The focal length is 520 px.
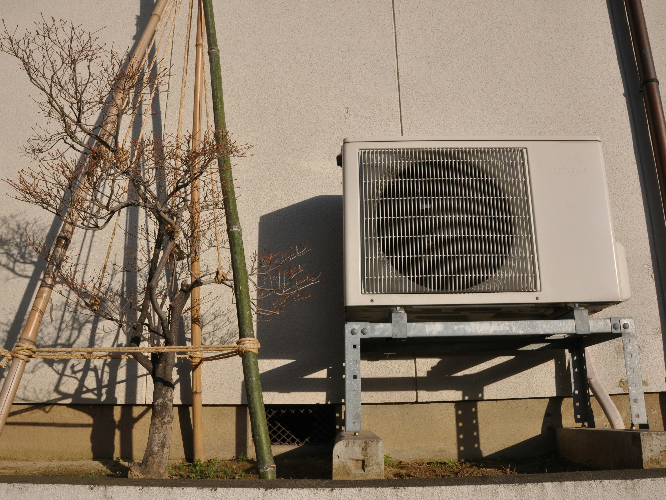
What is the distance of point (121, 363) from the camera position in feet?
9.33

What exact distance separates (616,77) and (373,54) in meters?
1.52

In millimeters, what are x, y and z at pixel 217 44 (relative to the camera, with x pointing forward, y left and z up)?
(3197, 706, 1260)

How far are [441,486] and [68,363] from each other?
6.93ft

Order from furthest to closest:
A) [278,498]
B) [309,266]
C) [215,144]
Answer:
[309,266]
[215,144]
[278,498]

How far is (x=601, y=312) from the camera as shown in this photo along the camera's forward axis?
301cm

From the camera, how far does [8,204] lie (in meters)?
3.15

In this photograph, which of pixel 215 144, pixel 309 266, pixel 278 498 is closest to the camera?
pixel 278 498

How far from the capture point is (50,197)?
2317 mm

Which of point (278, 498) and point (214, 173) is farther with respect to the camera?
point (214, 173)

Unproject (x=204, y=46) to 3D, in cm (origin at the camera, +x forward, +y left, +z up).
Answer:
(338, 83, 132)

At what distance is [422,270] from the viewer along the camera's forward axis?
2178mm

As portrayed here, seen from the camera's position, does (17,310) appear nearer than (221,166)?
No

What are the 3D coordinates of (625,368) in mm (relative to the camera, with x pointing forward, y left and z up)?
(2217, -1237, -501)

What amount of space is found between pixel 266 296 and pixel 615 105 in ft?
7.91

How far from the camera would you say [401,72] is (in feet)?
10.7

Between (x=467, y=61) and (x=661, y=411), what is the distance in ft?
7.48

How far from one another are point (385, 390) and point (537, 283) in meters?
1.02

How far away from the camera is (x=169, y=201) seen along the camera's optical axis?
2.54m

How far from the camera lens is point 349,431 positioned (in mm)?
2075

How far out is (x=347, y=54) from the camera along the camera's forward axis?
332cm

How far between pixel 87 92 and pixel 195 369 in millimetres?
1667
